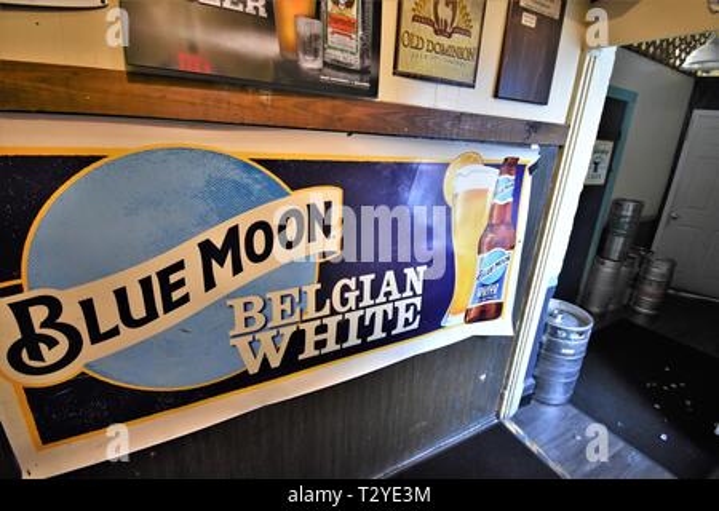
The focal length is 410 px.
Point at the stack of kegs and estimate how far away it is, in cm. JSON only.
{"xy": [614, 261], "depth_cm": 332.4}
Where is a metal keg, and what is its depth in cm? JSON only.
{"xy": [561, 352], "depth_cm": 229.6}
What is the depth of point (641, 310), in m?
3.480
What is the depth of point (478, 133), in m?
1.513
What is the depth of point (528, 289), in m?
2.039
